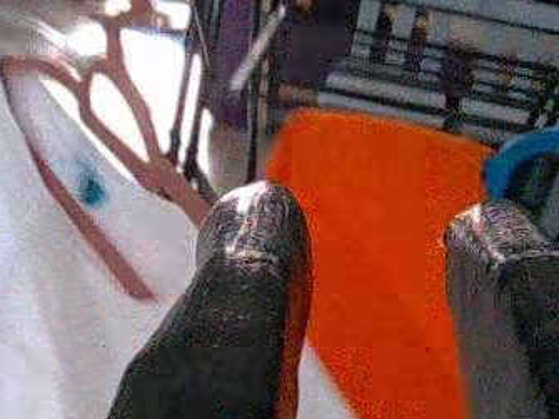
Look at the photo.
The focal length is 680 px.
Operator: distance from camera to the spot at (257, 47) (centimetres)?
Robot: 99.5 cm.
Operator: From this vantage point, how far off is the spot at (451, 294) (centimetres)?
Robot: 10.1 cm.
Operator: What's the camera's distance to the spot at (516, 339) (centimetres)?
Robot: 6.7 cm.
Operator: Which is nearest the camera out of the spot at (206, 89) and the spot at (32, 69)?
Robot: The spot at (32, 69).
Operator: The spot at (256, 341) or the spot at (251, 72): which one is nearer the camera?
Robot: The spot at (256, 341).
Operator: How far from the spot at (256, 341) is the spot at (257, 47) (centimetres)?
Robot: 96.4 cm.
